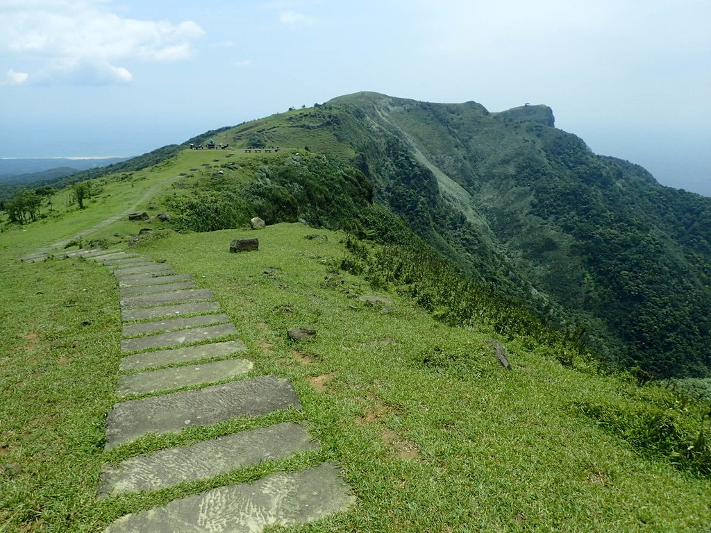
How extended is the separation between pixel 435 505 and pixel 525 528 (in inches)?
42.6

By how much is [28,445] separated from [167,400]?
1883mm

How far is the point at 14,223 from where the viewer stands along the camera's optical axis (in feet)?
89.4

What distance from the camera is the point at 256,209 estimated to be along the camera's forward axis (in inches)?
1307

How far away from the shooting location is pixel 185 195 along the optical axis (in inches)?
1203

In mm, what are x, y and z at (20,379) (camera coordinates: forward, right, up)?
(7430, -6446, -2184)

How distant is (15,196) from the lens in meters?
31.0

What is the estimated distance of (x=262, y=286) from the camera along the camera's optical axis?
44.5 ft

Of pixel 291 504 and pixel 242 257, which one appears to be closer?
pixel 291 504

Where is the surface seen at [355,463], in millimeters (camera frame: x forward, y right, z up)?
(5520, -5, -2814)

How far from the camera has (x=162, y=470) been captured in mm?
5199

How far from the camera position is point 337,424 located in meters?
6.38

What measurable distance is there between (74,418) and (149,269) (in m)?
9.88

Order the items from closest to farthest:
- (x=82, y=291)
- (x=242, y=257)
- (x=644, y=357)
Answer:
(x=82, y=291), (x=242, y=257), (x=644, y=357)

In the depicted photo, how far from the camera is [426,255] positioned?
3069 centimetres

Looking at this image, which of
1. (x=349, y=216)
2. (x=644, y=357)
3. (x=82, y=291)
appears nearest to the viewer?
(x=82, y=291)

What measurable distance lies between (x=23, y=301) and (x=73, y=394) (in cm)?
736

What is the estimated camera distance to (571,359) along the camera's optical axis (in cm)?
1148

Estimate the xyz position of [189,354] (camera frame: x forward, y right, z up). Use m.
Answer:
(8.38, -3.61, -1.91)

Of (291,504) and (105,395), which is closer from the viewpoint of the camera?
(291,504)

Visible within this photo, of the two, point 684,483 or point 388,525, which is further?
point 684,483

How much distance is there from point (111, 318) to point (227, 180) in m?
27.4

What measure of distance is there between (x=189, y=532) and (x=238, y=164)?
133ft
